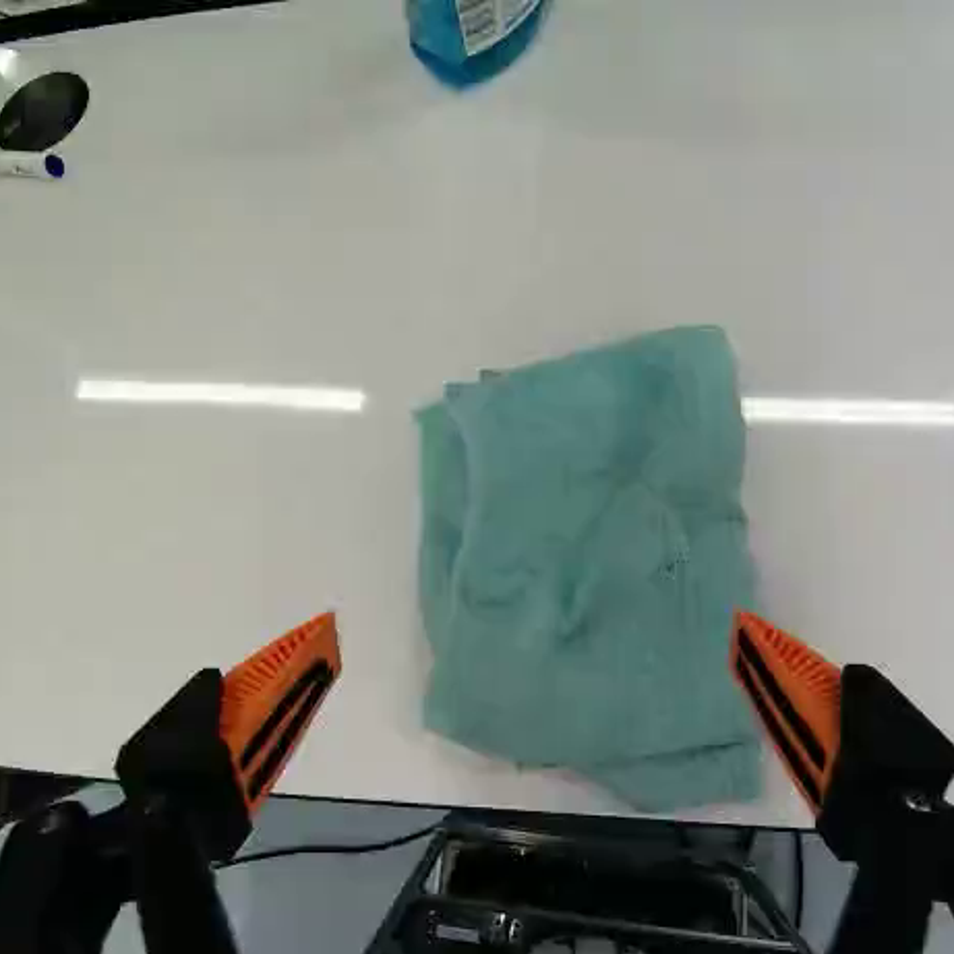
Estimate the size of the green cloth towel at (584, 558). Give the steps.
Physical span ≈ 23.0 cm
Opposite edges: (577, 354), (593, 776)
Span in pixels = √((593 − 577)² + (776 − 354)²) = 422 px
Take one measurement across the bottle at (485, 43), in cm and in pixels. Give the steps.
Physical span ≈ 8.6 cm
Opposite edges: (410, 43), (528, 43)
Span in pixels = 528 − 410 = 118 px
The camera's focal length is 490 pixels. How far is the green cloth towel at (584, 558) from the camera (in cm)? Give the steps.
Distance = focal length × physical span ÷ span in pixels = 490 × 23.0 ÷ 422 = 26.7 cm
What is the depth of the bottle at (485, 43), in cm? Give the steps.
Distance = focal length × physical span ÷ span in pixels = 490 × 8.6 ÷ 118 = 35.7 cm
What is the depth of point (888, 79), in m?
0.335
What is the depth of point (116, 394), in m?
0.333
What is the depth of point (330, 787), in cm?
26.9
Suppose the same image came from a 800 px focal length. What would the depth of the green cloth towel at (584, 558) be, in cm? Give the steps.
Distance = focal length × physical span ÷ span in pixels = 800 × 23.0 ÷ 422 = 43.6 cm
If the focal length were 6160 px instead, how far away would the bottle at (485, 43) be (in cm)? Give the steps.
Distance = focal length × physical span ÷ span in pixels = 6160 × 8.6 ÷ 118 = 448.9 cm
